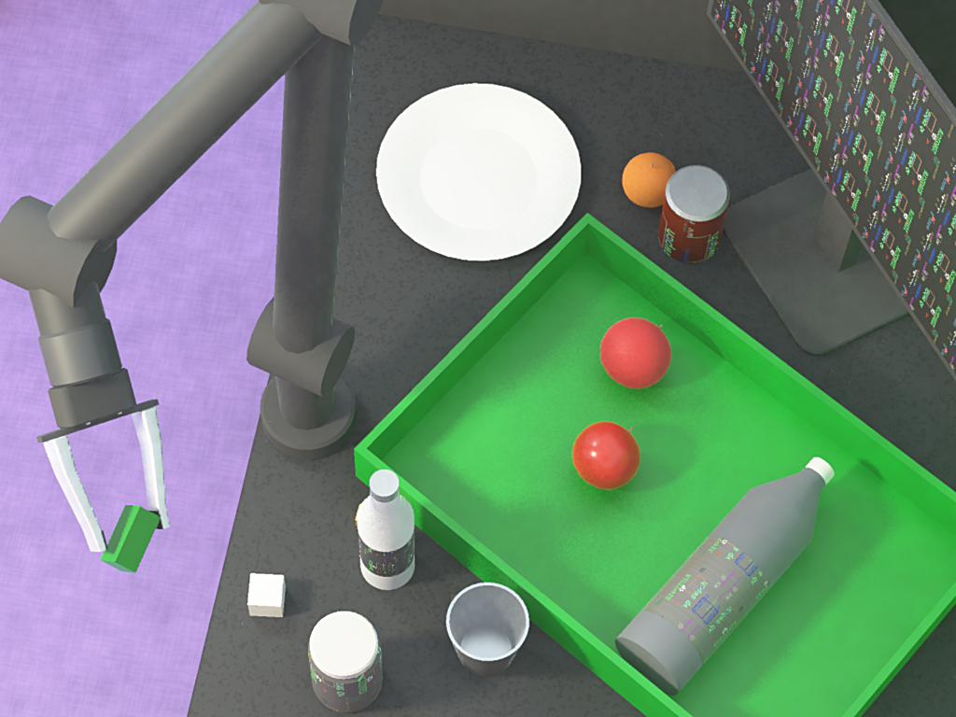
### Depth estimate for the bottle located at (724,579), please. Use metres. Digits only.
2.6

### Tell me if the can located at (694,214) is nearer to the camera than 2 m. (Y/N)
N.

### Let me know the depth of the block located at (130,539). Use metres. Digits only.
2.3

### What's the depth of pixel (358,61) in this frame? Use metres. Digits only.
3.0

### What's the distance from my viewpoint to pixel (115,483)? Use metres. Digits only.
3.5

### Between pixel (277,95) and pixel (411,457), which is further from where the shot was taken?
pixel (277,95)

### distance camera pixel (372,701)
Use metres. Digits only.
2.6

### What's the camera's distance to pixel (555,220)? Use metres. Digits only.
2.9

